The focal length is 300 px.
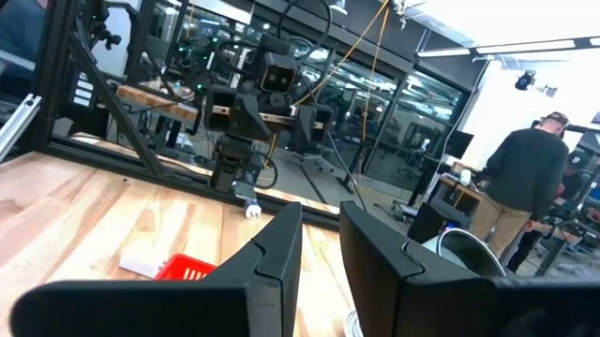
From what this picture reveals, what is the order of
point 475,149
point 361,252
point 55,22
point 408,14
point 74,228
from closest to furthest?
point 361,252, point 74,228, point 55,22, point 475,149, point 408,14

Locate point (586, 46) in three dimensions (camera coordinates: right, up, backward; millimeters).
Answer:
(3154, 1308, -3327)

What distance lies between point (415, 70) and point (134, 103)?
4243mm

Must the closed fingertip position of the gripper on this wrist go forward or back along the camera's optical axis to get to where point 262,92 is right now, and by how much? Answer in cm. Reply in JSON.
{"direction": "forward", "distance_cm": 33.7}

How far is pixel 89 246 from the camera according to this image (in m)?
0.397

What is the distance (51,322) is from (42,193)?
0.567 m

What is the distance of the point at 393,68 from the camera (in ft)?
15.167

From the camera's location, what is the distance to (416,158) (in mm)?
4902

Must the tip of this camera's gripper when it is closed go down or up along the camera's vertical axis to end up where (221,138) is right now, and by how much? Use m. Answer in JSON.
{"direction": "up", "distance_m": 0.076}

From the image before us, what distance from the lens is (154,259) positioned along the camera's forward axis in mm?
419

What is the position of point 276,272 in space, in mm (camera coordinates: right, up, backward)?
(-5, -21, -61)

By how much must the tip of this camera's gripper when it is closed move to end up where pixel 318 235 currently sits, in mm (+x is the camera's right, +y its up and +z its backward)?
(34, -141, -591)

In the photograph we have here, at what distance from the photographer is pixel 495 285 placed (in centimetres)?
3.6

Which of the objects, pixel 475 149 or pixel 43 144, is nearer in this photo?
pixel 43 144

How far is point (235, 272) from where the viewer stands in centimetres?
6.1

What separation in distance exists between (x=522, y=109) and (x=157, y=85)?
176.73 inches

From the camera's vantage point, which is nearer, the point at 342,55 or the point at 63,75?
the point at 63,75

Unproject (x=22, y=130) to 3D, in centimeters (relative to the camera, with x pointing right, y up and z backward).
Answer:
(-48.0, 6.1, -52.7)

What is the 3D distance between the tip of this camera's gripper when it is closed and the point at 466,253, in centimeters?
35.8

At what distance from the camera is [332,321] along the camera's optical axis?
1.440 ft

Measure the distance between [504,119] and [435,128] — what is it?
0.945m

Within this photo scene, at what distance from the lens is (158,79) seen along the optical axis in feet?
6.329

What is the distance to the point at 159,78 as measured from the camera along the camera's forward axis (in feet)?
6.250

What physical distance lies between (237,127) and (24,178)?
37.2 centimetres

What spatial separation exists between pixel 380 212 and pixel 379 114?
1.654 metres

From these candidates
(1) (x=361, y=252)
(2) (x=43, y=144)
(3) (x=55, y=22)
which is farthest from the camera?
(2) (x=43, y=144)

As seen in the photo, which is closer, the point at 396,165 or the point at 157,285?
the point at 157,285
